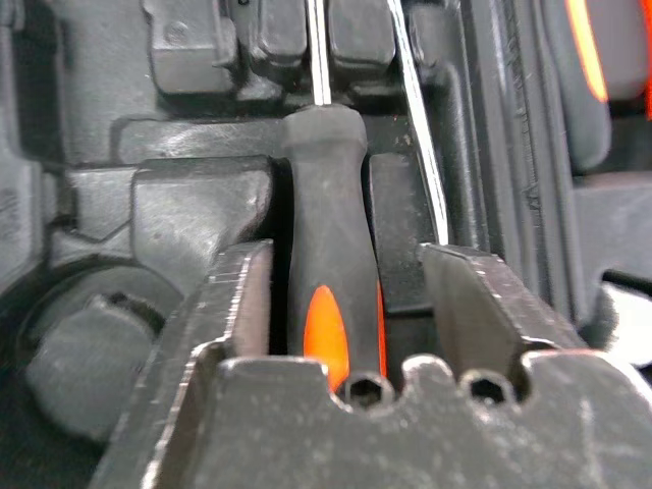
In camera coordinates, the screwdriver at 326,295 has a depth of 97 millimeters.
The 3D distance between the screwdriver at 326,295 and the spot at pixel 149,319 comes to 45 millimeters.
From the viewpoint of this photo, the spot at pixel 149,319 is 102 millimeters away.
